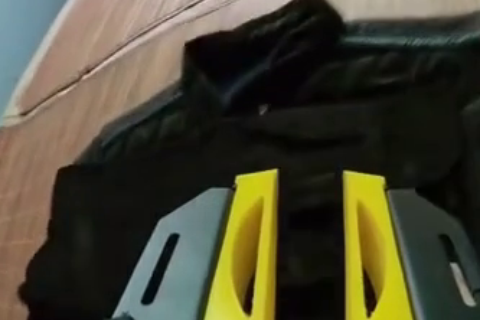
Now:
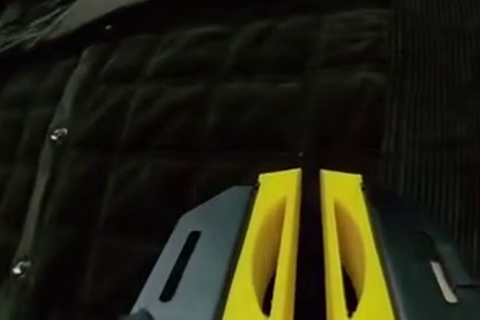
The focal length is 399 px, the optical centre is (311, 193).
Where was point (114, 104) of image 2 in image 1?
out of view
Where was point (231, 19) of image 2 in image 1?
out of view
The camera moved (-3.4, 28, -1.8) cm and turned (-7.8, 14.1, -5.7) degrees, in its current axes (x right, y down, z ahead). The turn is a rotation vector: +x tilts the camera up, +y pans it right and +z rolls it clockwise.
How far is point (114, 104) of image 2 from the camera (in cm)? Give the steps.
In image 1: out of view, so can't triangulate
Depth by eye: about 24.6 cm
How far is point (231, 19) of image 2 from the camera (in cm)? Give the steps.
In image 1: out of view, so can't triangulate
Depth by eye: about 24.5 cm
